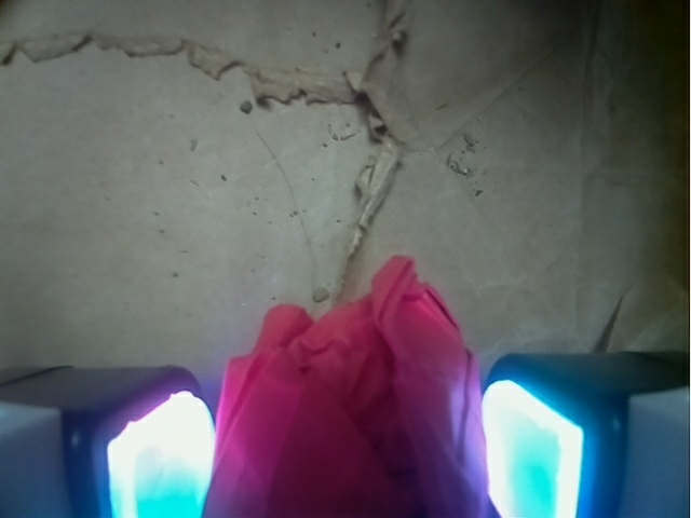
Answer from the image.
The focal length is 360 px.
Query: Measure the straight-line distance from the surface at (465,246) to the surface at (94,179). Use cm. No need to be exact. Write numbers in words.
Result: eight centimetres
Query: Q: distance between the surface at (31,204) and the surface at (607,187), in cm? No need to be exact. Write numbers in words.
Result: twelve centimetres
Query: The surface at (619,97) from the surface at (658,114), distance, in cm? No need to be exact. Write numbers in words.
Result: one centimetre
